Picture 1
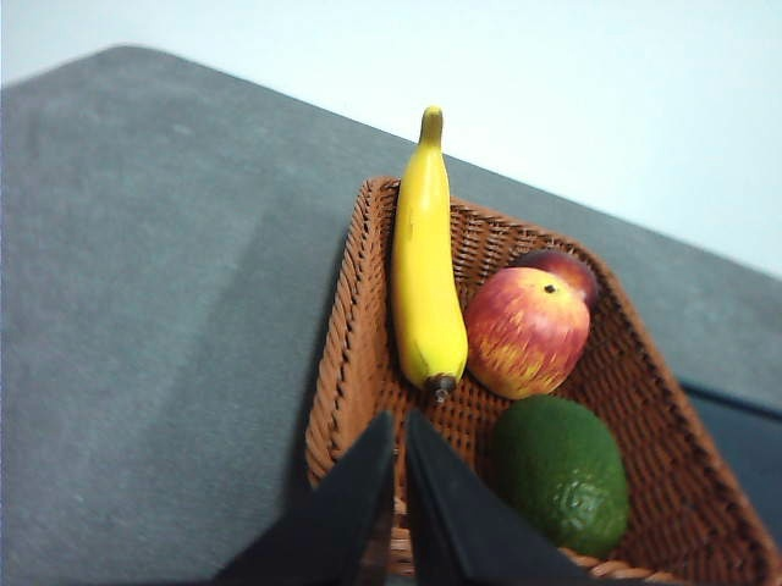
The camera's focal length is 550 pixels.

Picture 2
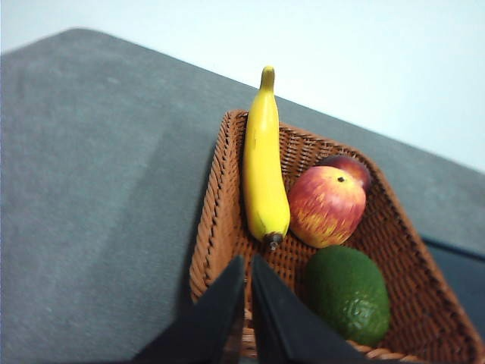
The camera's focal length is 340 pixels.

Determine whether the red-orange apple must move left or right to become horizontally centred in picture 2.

Left

